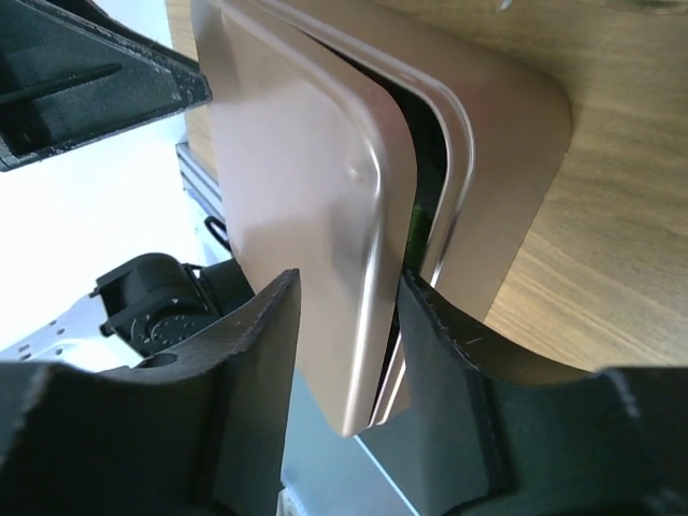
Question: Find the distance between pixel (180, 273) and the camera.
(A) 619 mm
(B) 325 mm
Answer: (B)

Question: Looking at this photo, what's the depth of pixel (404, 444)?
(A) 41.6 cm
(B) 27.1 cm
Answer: (B)

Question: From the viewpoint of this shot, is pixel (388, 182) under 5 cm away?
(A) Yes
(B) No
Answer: (B)

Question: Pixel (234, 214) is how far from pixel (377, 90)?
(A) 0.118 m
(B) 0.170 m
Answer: (B)

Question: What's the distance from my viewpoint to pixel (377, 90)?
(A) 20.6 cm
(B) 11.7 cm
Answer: (B)

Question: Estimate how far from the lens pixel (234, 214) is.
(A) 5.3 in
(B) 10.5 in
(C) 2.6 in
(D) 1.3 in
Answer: (B)

